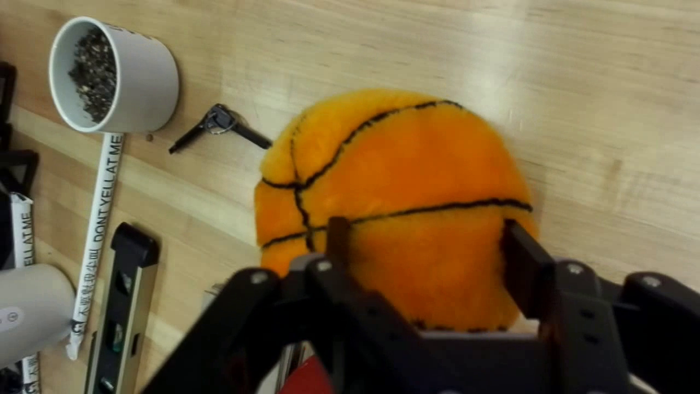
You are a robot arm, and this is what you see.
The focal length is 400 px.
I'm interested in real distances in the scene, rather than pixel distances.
Any idea how far the spot at (290,65) is from the spot at (425,116)?
About 5.2 inches.
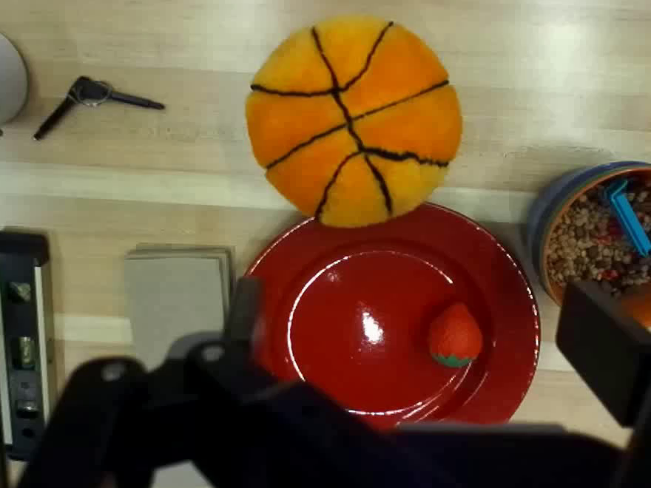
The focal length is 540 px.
Any idea how far the spot at (240,154) is from the spot at (31,321)?
About 8.8 inches.
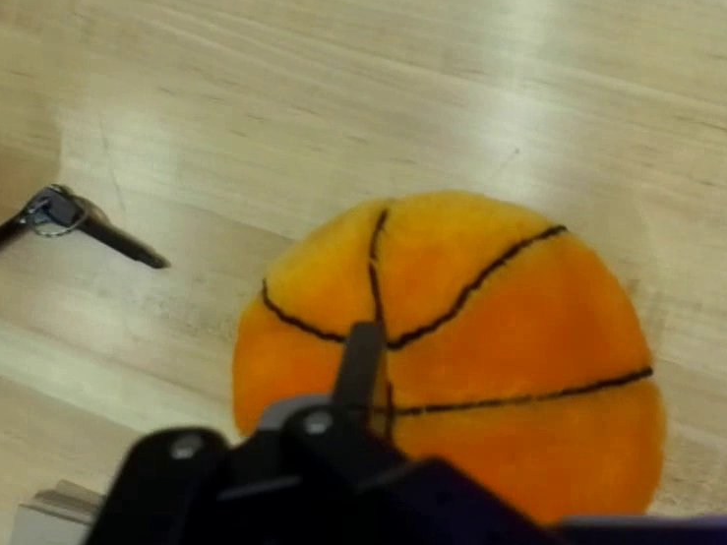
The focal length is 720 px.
Any idea how far the spot at (189,104) is from the spot at (518,311)?
About 7.5 inches.
